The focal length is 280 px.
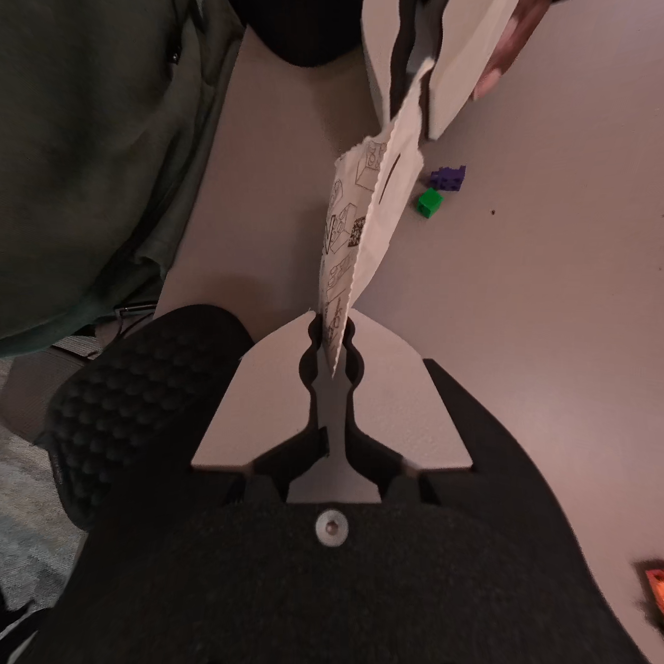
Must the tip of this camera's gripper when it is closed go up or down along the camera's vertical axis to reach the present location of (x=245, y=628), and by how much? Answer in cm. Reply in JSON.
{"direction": "down", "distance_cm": 5.0}

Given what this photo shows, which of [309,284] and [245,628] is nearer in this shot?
[245,628]

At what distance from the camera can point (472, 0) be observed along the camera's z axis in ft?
0.37

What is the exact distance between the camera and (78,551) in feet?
0.71

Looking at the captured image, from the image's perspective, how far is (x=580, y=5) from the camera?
194 mm

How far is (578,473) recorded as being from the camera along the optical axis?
0.17 m

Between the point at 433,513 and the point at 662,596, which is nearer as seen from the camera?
the point at 433,513

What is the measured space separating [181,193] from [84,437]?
0.650ft

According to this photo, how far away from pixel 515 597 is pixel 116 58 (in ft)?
0.91

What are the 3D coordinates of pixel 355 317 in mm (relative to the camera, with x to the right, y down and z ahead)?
(10, -6, 118)

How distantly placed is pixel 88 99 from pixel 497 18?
0.686 feet

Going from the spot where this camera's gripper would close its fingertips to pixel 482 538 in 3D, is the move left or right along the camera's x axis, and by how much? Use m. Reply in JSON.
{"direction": "right", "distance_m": 0.026}

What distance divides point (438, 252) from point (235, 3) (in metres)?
0.28

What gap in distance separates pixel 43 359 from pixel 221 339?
9.82 inches

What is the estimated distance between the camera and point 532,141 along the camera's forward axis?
0.19m

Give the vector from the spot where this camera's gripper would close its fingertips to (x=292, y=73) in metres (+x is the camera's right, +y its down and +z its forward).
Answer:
(-0.033, -0.204, 0.085)

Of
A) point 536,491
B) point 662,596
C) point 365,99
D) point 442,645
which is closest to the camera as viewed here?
point 442,645

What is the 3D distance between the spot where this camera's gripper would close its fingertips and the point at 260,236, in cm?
11.6

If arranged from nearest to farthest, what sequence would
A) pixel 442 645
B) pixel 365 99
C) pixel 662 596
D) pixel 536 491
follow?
pixel 442 645
pixel 536 491
pixel 662 596
pixel 365 99

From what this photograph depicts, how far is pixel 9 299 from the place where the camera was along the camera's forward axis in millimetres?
166

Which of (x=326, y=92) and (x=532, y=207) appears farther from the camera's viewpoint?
(x=326, y=92)

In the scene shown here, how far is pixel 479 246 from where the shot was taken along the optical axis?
0.19 metres

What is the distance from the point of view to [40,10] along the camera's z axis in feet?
0.42

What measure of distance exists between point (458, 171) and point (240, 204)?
163mm

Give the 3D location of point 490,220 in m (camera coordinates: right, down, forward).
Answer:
(0.109, -0.076, 0.191)

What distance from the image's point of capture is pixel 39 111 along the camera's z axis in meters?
0.14

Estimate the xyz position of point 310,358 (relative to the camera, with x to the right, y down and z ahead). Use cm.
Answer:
(-0.8, 0.9, 10.0)
